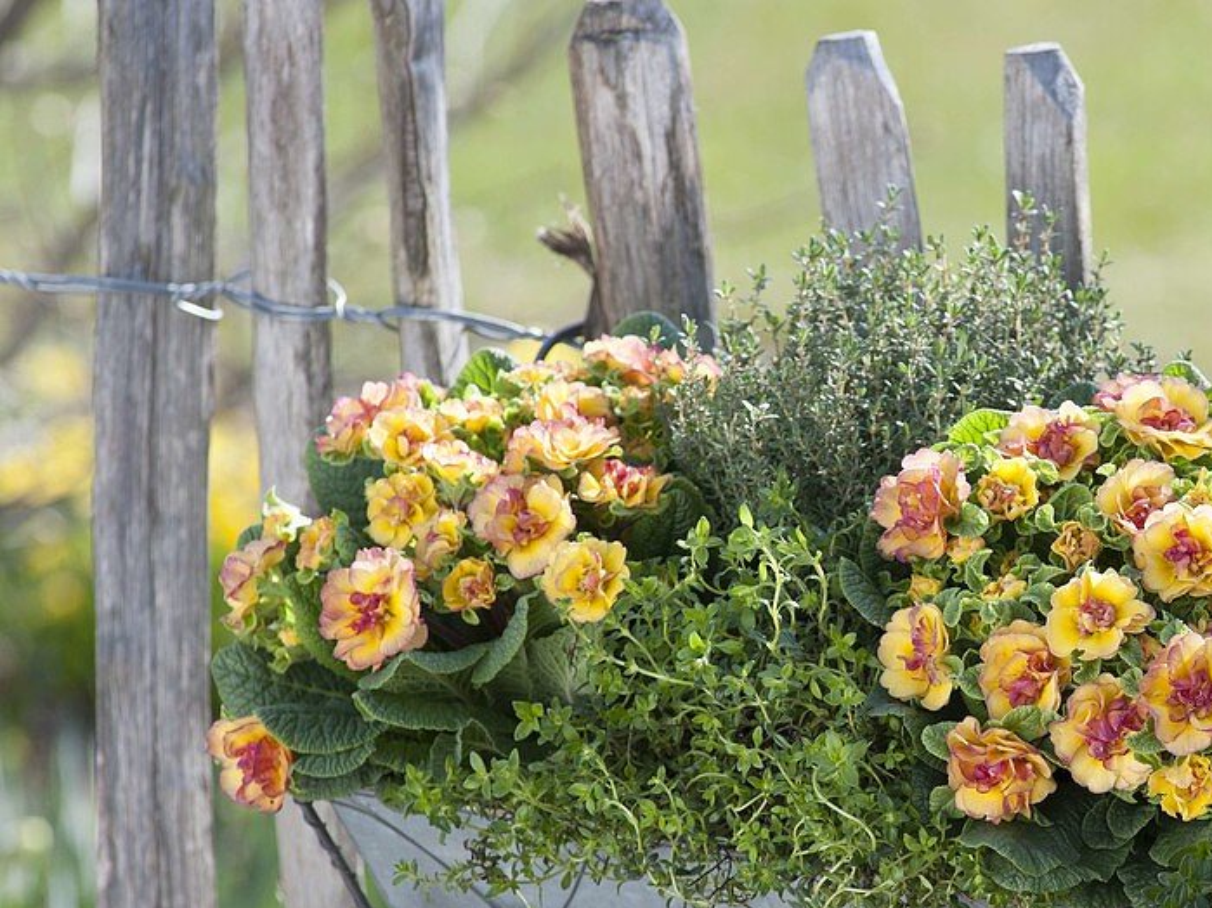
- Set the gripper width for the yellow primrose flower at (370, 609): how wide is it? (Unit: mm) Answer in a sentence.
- The breadth of the yellow primrose flower at (370, 609) is about 45 mm.
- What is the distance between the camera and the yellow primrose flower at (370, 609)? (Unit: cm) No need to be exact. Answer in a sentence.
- The yellow primrose flower at (370, 609) sits 125 cm from the camera.
